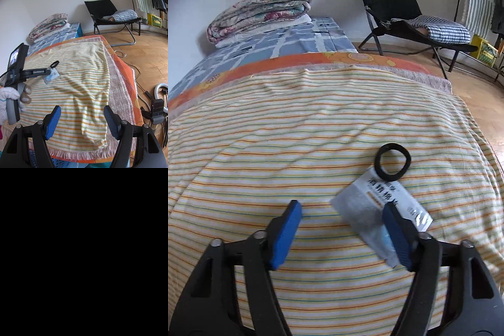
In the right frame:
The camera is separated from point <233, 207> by 119 mm.
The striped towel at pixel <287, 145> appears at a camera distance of 154 mm.
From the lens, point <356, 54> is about 319 mm away.
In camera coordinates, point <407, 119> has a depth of 176 mm.
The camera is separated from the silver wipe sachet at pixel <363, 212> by 121 mm.
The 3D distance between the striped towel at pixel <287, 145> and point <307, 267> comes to 113 mm.
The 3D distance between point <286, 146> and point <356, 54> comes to 322 mm.
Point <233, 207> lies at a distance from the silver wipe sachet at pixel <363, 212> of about 114 mm.
